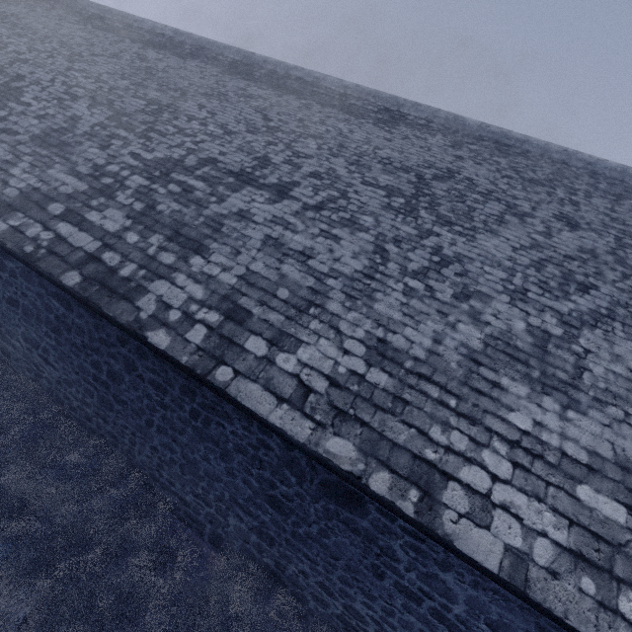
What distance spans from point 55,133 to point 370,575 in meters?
11.0

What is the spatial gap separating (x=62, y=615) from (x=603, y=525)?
629 cm

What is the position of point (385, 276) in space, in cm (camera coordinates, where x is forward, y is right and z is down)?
(545, 120, -69)

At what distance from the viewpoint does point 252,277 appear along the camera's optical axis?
5.36m

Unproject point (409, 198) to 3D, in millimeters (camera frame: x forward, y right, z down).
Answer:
(6656, 1966, -2465)

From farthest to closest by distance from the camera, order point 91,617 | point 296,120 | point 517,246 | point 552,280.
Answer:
1. point 296,120
2. point 517,246
3. point 552,280
4. point 91,617

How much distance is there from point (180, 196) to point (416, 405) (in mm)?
5908

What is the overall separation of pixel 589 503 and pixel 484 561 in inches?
60.0

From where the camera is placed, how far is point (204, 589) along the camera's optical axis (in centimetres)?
455

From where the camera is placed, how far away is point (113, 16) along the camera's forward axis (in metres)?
11.7

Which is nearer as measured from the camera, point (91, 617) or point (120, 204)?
point (91, 617)

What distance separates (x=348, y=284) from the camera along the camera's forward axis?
17.5ft

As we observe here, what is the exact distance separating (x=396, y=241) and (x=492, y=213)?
229cm

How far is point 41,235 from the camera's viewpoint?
572cm

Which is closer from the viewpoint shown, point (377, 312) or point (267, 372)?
point (267, 372)

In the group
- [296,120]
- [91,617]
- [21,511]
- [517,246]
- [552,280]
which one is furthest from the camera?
[296,120]

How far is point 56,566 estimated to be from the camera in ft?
13.2

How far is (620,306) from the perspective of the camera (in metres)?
5.24

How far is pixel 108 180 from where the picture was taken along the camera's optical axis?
6.63 metres

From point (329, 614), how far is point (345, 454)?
8.64 feet

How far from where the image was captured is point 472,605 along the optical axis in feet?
12.2

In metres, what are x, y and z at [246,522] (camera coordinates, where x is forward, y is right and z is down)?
(4.83, -1.06, 3.16)

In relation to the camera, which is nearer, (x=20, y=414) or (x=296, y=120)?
(x=20, y=414)
